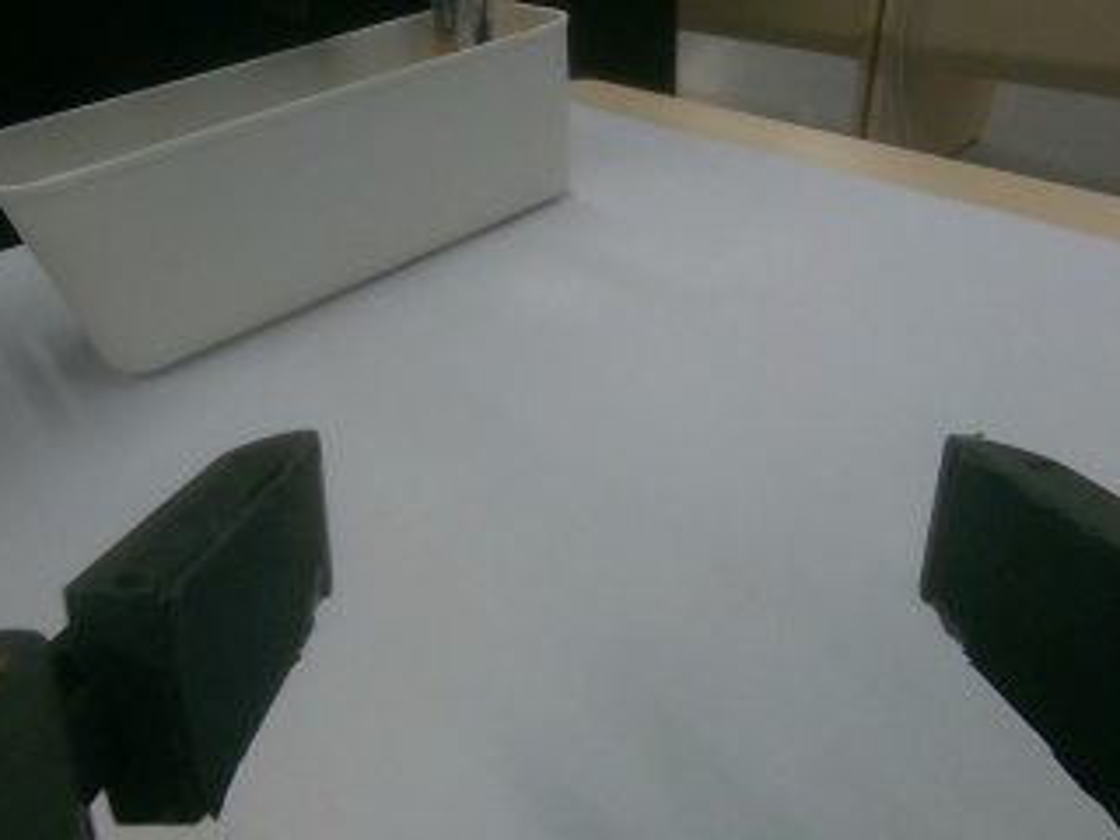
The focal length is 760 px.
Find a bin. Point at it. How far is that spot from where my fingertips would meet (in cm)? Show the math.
Where the fingertips would meet: at (615, 464), depth ≈ 11.2 cm
Bin: at (302, 194), depth ≈ 34.3 cm
Ahead = object depth − fingertip depth = 34.3 − 11.2 = 23.1 cm
Right of the fingertips ≈ -12.3 cm
Down from the fingertips ≈ -10.8 cm
Straight-line distance = √(ahead² + right² + down²) = √(23.1² + (-12.3)² + (-10.8)²) = 28.3 cm
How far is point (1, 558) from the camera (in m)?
0.267
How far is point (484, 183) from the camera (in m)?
0.400
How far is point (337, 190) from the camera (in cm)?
35.1
